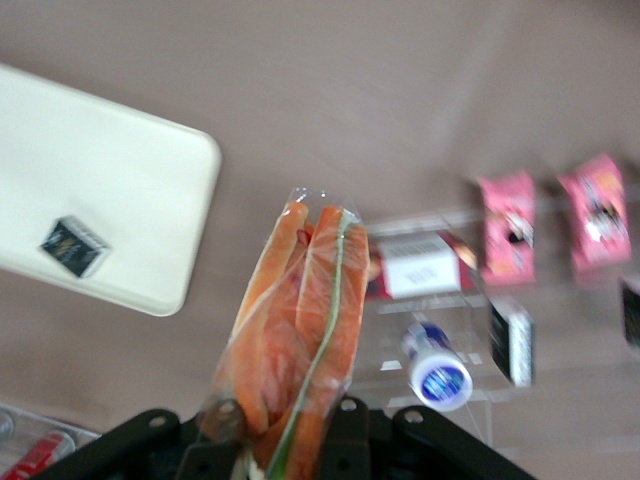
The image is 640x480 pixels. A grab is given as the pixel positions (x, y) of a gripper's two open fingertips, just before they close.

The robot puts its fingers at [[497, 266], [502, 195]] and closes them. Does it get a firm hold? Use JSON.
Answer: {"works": false, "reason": "too_narrow"}

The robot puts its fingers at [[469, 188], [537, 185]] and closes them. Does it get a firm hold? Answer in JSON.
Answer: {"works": false, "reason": "off_balance"}

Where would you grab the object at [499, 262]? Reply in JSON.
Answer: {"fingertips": [[468, 231], [533, 229]]}

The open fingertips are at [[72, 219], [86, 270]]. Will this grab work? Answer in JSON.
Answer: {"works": false, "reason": "too_narrow"}

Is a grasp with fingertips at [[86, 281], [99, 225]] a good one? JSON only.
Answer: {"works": true}

